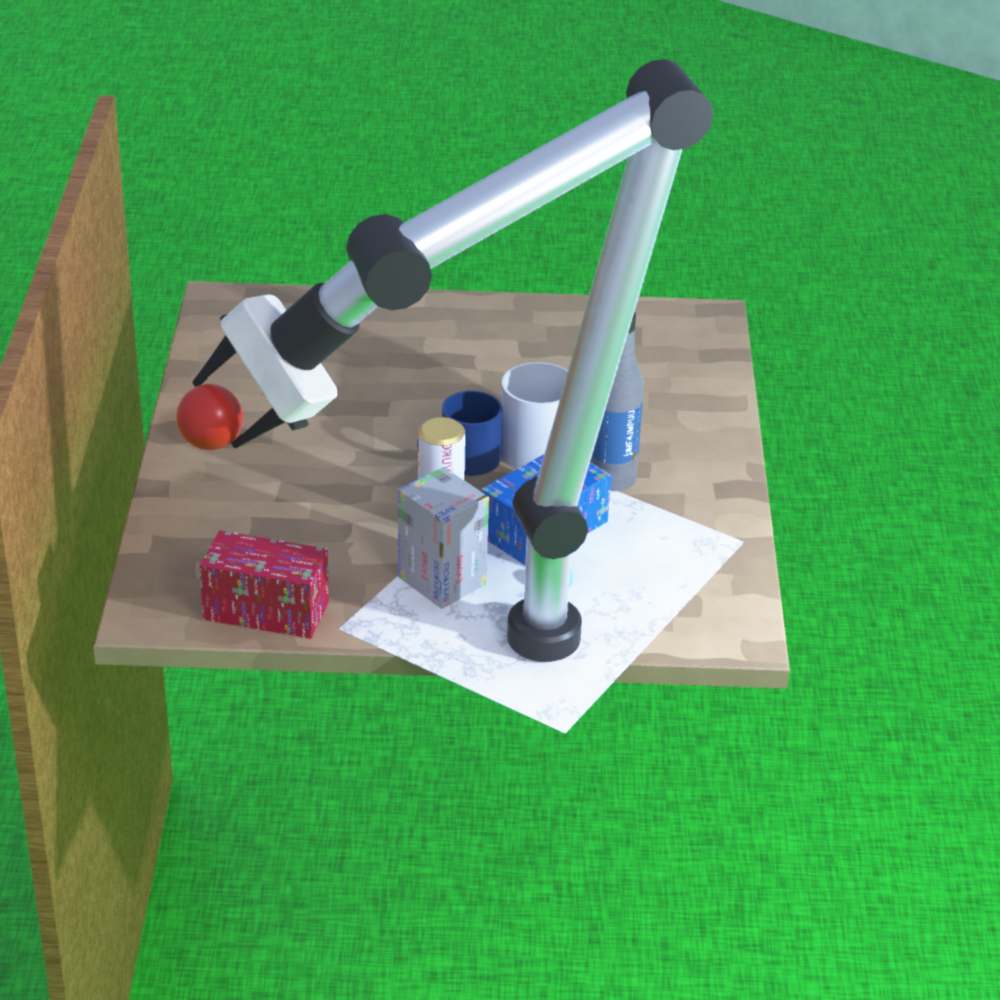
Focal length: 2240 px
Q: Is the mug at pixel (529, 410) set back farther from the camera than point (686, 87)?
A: Yep.
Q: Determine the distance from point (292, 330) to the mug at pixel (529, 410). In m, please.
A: 0.65 m.
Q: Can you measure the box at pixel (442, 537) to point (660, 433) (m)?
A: 0.45 m.
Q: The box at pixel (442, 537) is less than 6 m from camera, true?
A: Yep.
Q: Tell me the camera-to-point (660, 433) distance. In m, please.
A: 2.79 m.
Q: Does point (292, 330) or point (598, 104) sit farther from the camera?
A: Point (598, 104).
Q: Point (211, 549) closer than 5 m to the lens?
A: Yep.
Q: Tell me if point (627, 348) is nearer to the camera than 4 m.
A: Yep.
